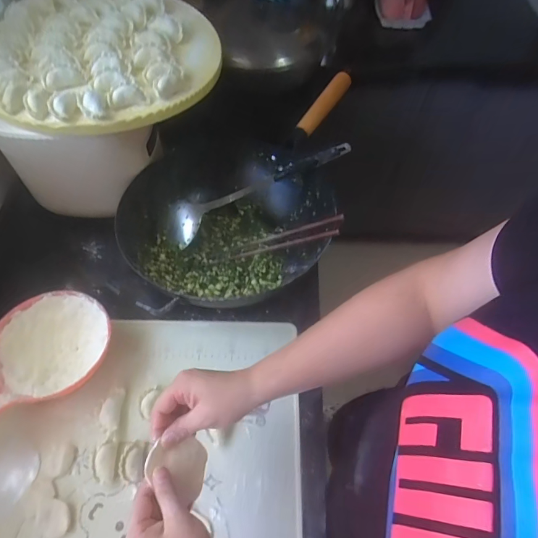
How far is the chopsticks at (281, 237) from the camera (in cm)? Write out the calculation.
Edge pixels: (230, 257), (341, 223)
Physical span across the view ≈ 17.8 cm
Apparent span = √((341 - 230)² + (257 - 223)²) = 116 px
Focal length ≈ 390 px
Depth = focal length · physical span / apparent span = 390 · 17.8 / 116 = 59.8 cm
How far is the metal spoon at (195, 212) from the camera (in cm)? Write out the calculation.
Edge pixels: (172, 241), (342, 143)
Physical span across the view ≈ 32.2 cm
Apparent span = √((342 - 172)² + (241 - 143)²) = 196 px
Depth = focal length · physical span / apparent span = 390 · 32.2 / 196 = 64.1 cm
